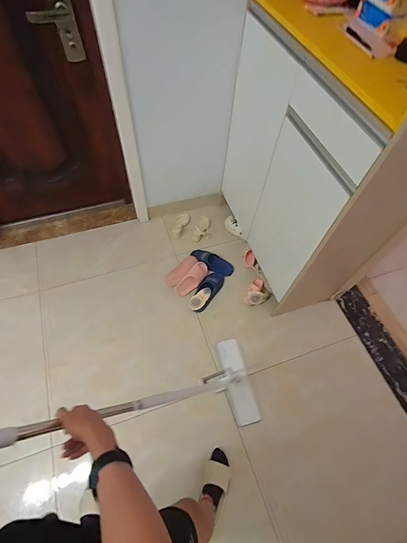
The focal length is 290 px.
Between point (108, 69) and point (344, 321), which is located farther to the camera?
point (344, 321)

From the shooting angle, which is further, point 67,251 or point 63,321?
point 67,251

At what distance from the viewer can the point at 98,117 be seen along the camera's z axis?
1.453m

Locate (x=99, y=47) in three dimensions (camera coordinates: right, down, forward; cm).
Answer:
(-41.9, -89.9, 116.0)

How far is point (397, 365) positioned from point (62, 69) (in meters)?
2.101

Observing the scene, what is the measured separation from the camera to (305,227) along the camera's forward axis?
1.499 metres

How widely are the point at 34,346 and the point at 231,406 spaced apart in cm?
101.7

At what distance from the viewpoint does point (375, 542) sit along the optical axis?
1108 millimetres

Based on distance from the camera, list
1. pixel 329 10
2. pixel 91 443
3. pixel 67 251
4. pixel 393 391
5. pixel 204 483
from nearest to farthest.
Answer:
pixel 91 443
pixel 329 10
pixel 204 483
pixel 393 391
pixel 67 251

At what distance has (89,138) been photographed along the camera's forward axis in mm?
1541

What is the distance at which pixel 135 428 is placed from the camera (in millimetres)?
1359

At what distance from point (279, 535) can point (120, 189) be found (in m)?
1.876

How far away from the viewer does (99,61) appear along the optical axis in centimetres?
121.5

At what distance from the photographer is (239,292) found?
162.4cm

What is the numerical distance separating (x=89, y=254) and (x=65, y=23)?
1064mm

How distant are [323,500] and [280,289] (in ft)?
3.093

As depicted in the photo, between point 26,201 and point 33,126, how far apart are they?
0.454 m

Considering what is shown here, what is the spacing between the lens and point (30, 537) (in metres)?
0.445

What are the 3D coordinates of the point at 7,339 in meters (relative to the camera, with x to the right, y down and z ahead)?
(-0.981, 0.339, 1.447)

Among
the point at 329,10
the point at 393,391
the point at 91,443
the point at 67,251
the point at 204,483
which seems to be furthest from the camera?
the point at 67,251

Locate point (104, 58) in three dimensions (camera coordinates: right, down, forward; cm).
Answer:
(-40.9, -88.5, 119.8)

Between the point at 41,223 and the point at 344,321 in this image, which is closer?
the point at 344,321

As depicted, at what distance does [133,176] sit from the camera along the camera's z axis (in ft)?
5.723
